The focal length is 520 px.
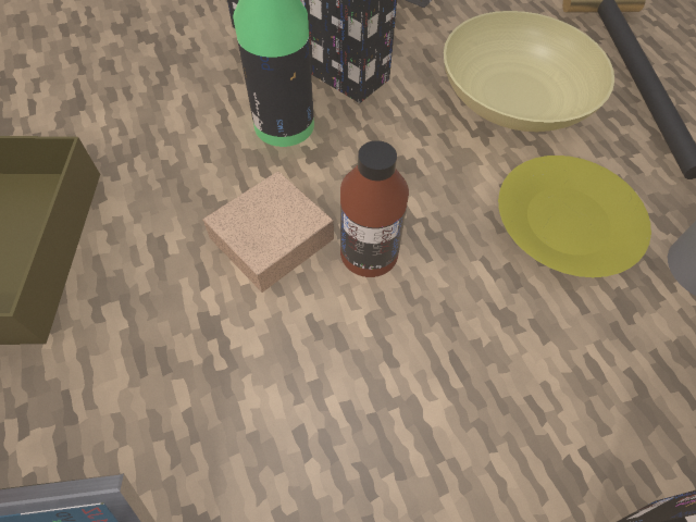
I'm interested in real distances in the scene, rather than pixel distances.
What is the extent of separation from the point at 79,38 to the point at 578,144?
63.4 cm

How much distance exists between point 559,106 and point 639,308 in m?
0.273

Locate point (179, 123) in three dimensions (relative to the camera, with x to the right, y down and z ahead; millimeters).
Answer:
(-191, -157, 606)

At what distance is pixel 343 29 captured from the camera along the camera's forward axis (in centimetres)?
56.3

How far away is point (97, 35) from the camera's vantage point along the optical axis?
0.687 metres

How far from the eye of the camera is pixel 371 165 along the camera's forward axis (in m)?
0.392

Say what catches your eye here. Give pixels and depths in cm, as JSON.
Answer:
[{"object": "box", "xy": [270, 230], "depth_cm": 48.8}, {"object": "bowl", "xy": [527, 71], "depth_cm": 65.8}, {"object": "plate", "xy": [574, 216], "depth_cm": 53.7}]

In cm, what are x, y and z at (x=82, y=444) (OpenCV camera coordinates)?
(-20.8, 14.3, 41.9)

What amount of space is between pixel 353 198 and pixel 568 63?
0.404 meters

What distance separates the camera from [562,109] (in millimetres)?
618

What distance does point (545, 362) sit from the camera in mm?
456

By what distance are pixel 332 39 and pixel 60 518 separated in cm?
51.4

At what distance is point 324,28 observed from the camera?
1.907 feet

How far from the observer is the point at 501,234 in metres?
0.529

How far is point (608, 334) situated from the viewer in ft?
1.544
